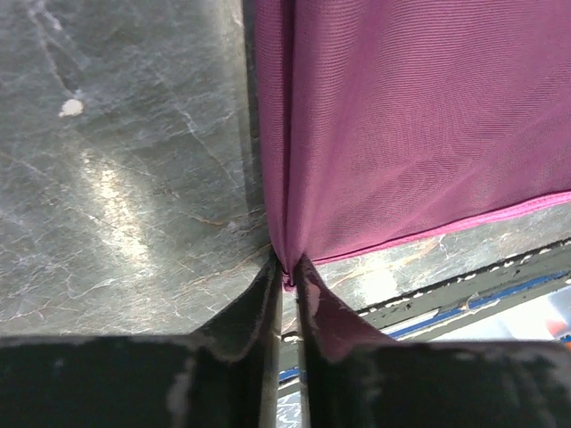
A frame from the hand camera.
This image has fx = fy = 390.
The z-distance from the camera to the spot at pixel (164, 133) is 9 centimeters.
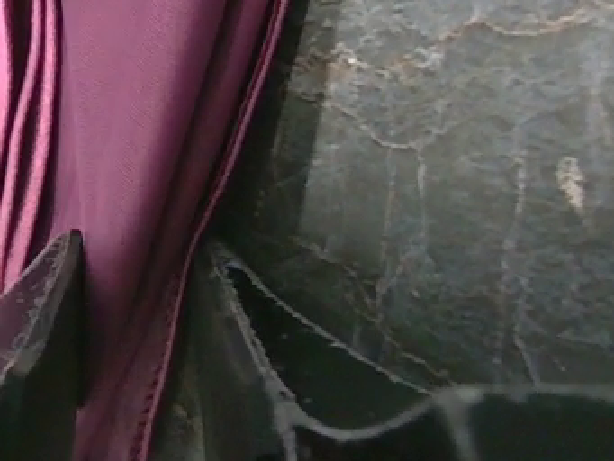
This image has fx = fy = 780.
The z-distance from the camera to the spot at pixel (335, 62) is 12 centimeters.
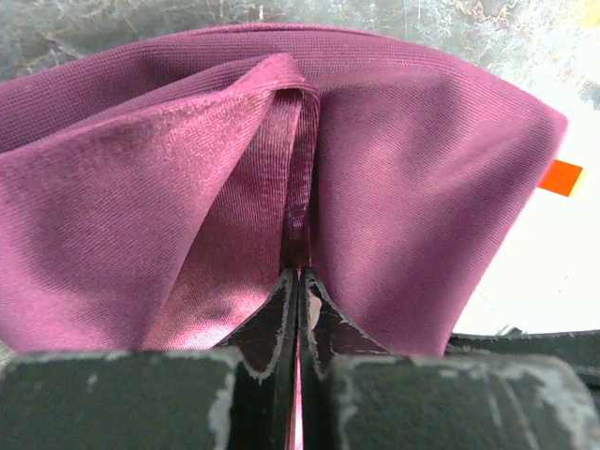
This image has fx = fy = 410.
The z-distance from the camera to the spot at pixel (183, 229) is 9 centimeters.
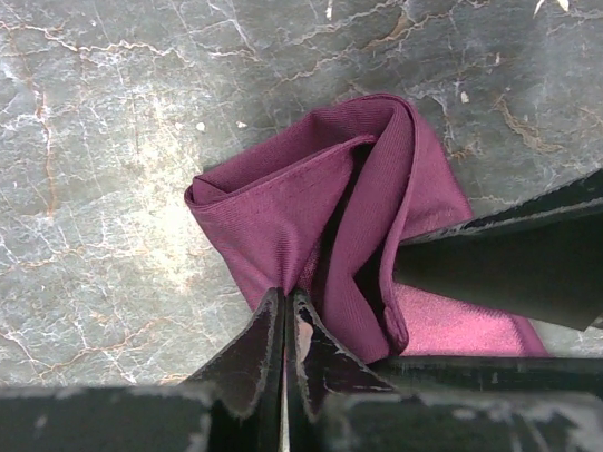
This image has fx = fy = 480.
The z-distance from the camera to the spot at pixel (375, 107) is 14 centimeters.
